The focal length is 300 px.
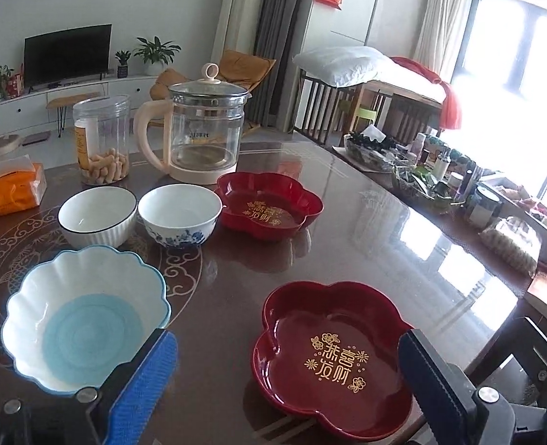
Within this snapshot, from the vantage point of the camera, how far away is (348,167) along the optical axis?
777 millimetres

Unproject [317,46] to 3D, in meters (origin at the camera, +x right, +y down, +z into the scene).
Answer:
(0.361, -1.562, 2.296)

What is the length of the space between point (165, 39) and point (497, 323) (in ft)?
10.189

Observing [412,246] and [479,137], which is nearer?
[412,246]

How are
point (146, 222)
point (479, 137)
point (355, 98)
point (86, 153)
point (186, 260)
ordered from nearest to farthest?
point (146, 222) → point (186, 260) → point (86, 153) → point (355, 98) → point (479, 137)

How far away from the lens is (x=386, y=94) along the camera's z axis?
2.901m

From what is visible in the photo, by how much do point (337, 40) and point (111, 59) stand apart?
6.856 ft

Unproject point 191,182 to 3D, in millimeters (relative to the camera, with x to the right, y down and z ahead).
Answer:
(-155, -78, 549)

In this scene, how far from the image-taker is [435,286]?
1.371ft

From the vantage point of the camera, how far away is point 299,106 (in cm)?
249.4

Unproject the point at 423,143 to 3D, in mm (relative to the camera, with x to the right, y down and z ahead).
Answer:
(587, -327, 1058)

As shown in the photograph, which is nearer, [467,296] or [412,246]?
[467,296]

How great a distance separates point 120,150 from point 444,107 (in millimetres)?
2758

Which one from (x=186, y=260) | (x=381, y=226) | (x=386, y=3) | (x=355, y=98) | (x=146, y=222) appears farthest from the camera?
(x=386, y=3)

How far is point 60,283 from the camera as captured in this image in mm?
266

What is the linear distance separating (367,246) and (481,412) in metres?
0.437

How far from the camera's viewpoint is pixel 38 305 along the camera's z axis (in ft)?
0.776

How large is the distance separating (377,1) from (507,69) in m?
1.486

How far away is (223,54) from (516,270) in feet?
8.598

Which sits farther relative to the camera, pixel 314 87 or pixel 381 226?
pixel 314 87

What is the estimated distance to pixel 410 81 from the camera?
2.012 m

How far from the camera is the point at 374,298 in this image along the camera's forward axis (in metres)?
0.313

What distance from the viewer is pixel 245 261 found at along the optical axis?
39.7cm
